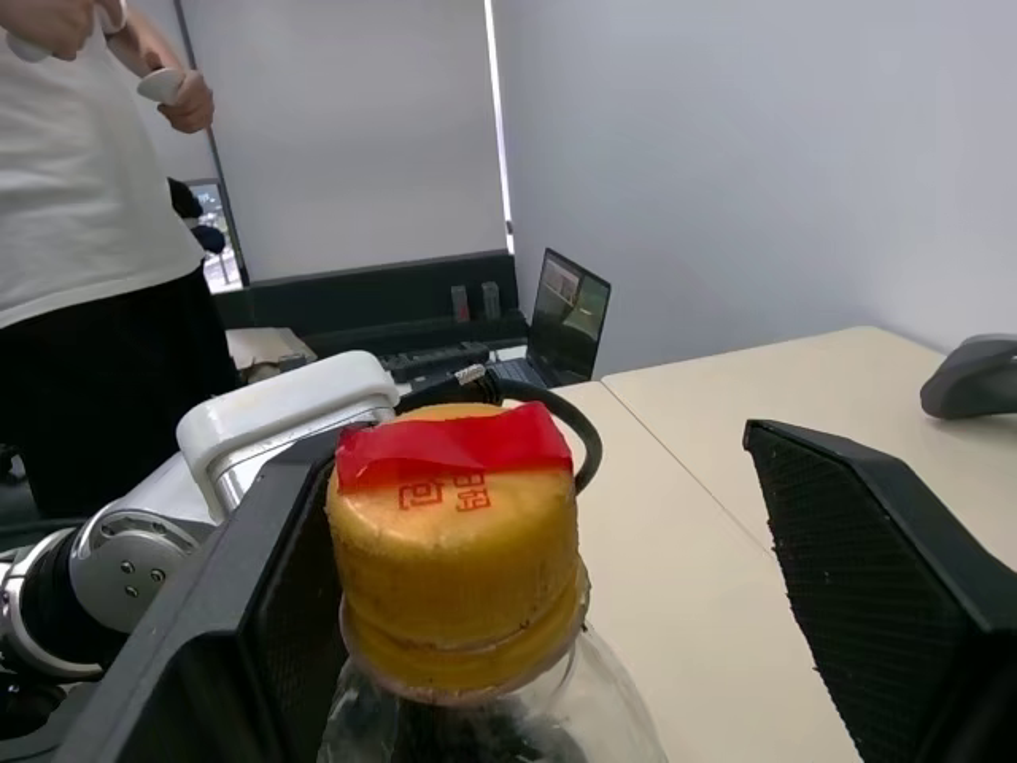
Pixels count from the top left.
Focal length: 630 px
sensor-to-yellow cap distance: 6.7 cm
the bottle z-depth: 7.5 cm
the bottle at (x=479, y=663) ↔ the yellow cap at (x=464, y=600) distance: 1.3 cm
